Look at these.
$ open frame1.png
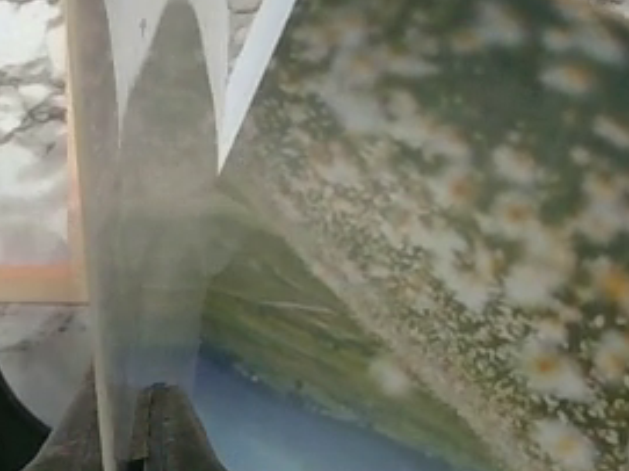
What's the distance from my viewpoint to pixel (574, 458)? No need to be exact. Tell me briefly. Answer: Measured from the camera, pixel (574, 458) is 401mm away.
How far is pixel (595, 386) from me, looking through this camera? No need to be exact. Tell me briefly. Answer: Pixel (595, 386) sits 399mm from the camera.
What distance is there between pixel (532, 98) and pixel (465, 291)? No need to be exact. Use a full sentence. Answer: The vector from pixel (532, 98) to pixel (465, 291) has a length of 87mm.
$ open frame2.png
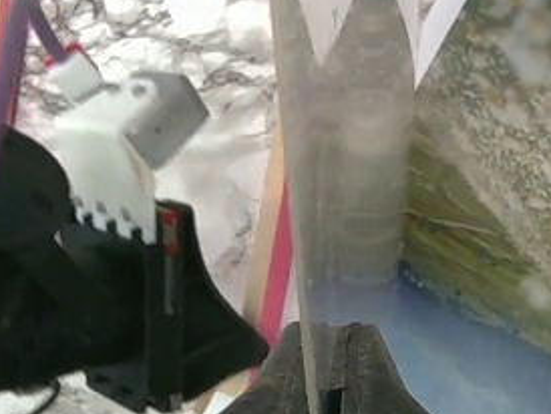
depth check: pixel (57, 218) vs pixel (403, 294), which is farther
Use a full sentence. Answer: Of the pair pixel (57, 218) and pixel (403, 294), the one farther out is pixel (403, 294).
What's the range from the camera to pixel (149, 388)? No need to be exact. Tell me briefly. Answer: The z-distance from the camera to pixel (149, 388) is 365mm.
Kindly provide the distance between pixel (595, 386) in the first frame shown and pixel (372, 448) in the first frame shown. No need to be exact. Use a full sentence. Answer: The vector from pixel (595, 386) in the first frame shown to pixel (372, 448) in the first frame shown has a length of 103mm.
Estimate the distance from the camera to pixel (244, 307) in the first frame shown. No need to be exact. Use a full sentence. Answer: Pixel (244, 307) in the first frame shown has a depth from the camera of 457mm.
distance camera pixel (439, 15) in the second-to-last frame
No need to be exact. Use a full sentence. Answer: Relative to the camera, pixel (439, 15) in the second-to-last frame sits at a depth of 426mm.
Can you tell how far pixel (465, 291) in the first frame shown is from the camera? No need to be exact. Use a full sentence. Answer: From where the picture was taken, pixel (465, 291) in the first frame shown is about 418mm away.
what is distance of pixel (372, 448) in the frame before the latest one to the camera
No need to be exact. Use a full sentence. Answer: The range from the camera to pixel (372, 448) in the frame before the latest one is 433mm.
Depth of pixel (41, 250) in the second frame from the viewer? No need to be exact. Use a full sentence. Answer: Judging by eye, pixel (41, 250) in the second frame is 283mm from the camera.
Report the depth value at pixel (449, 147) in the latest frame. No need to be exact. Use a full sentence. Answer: Pixel (449, 147) in the latest frame appears at a camera distance of 446mm.
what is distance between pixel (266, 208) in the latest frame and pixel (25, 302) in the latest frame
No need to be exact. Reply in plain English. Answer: Straight-line distance, pixel (266, 208) in the latest frame to pixel (25, 302) in the latest frame: 239mm.
